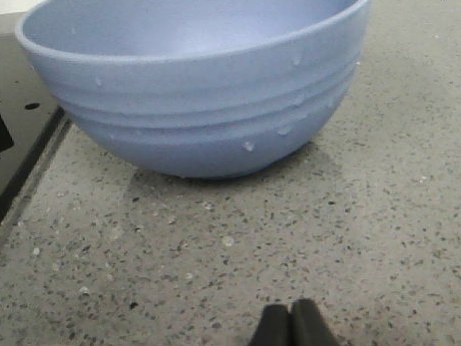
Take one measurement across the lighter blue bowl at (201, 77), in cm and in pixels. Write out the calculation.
Actual span ≈ 11.9 cm
Edges: (41, 77), (350, 77)
Span in the image = 350 − 41 = 309 px
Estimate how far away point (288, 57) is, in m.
0.17
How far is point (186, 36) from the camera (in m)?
0.28
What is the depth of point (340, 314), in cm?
16.2
